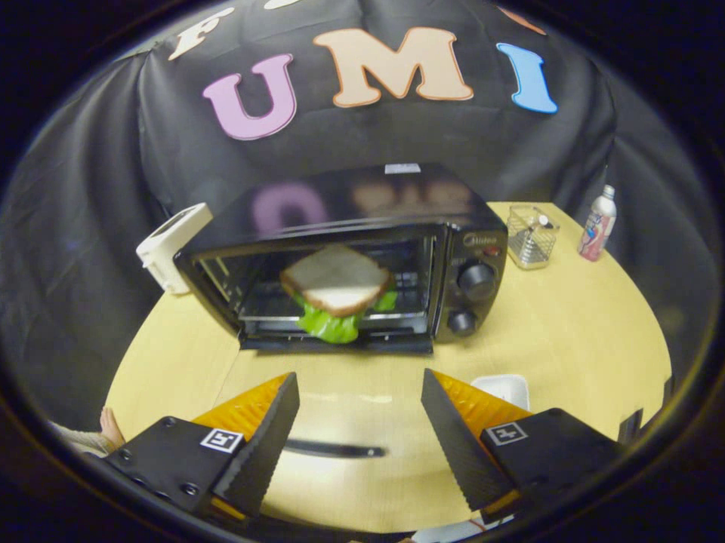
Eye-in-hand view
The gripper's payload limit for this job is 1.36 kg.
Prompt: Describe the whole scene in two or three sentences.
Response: A black toaster oven stands open on a light wooden table, with a lettuce sandwich at its opening. A wire basket, a spray can and a white appliance are also on the table, and the two jaws of a gripper reach in from the bottom. Behind the table hangs a dark cloth with large colourful letters on it.

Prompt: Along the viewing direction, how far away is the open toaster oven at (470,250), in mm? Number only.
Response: 194

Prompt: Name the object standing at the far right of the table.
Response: A pink and white can

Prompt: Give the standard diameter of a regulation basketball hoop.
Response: About 45.7 cm (18 inches)

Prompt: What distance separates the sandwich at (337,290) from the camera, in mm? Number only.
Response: 268

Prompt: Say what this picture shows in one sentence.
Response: A gripper faces an open black toaster oven holding a sandwich on a light wooden table, in front of a dark cloth decorated with letters.

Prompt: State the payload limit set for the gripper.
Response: 1.36 kg

